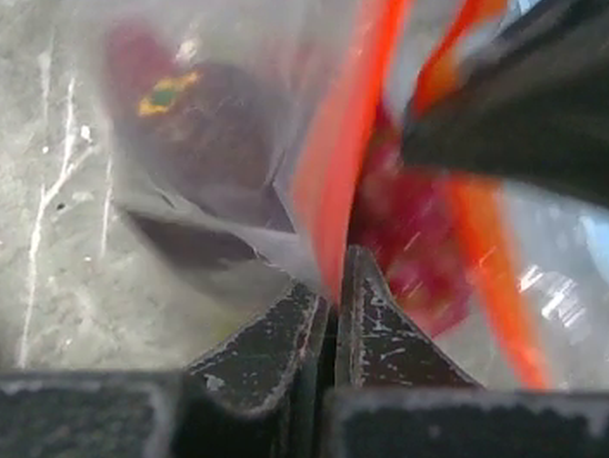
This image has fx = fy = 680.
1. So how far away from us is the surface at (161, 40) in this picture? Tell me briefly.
About 35.4 cm from the camera.
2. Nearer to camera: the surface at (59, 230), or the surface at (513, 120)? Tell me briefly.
The surface at (513, 120) is nearer.
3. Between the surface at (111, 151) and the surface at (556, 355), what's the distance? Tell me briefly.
About 25.3 cm apart.
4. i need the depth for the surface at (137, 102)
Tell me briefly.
It's 34.2 cm away.
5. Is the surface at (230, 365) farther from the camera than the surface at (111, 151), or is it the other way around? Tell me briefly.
The surface at (111, 151) sits farther back.
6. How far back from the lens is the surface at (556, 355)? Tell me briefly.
I'd estimate 35.5 cm.
